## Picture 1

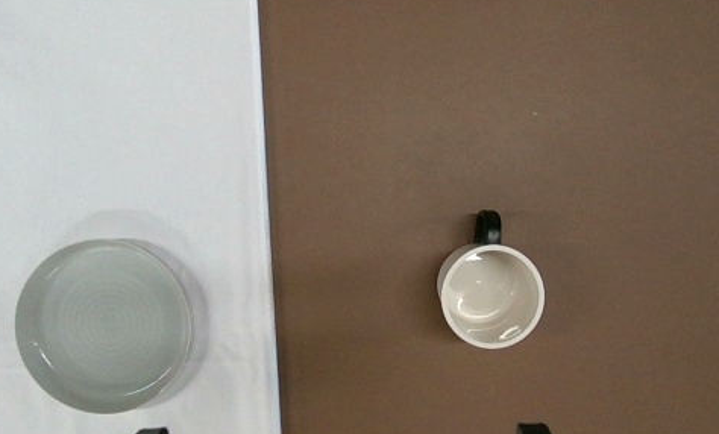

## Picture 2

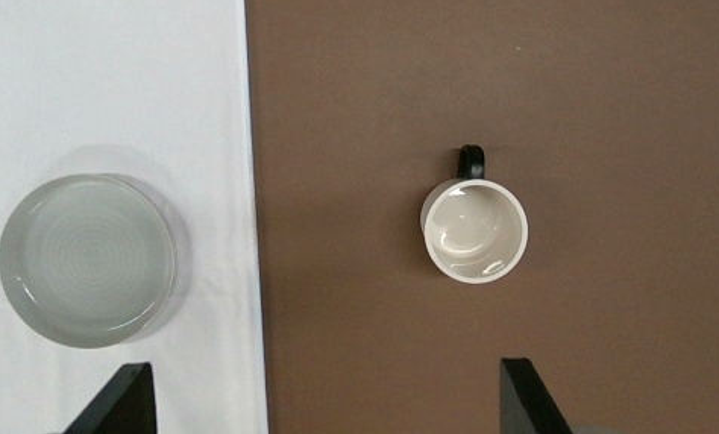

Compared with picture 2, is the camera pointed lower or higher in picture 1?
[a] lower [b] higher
b
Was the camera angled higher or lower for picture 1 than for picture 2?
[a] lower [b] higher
b
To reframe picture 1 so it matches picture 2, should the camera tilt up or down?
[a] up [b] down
b
